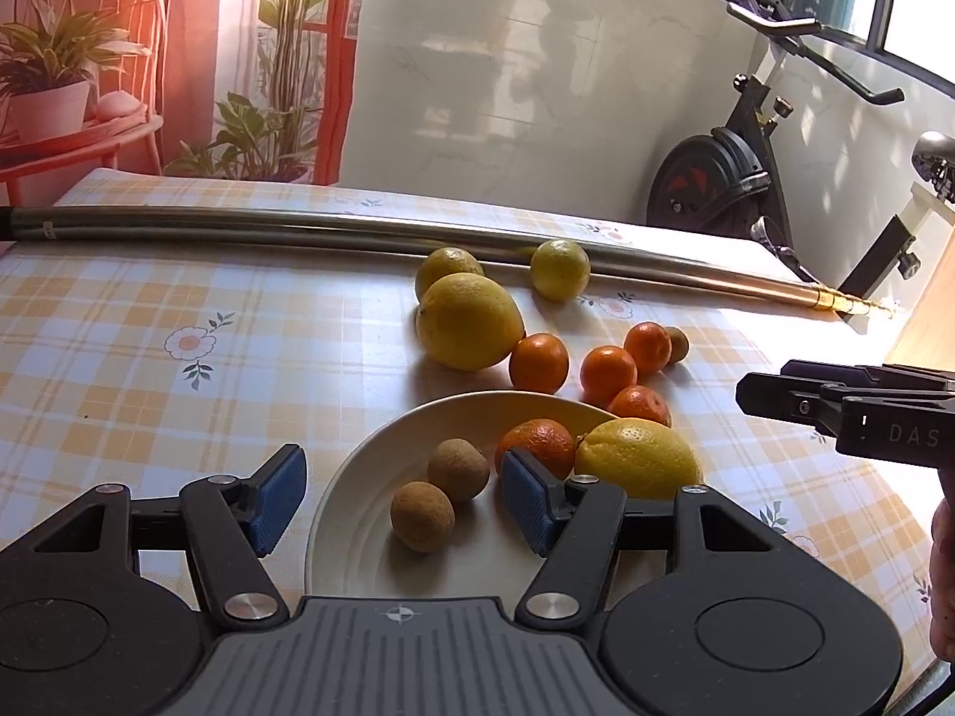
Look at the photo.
- Depth-wise, the white plate or the smaller yellow-green citrus at pixel (560, 262): which comes first?
- The white plate
- From this photo, how wide is the large lemon at pixel (469, 324)? A rough figure will do.
- ~6 cm
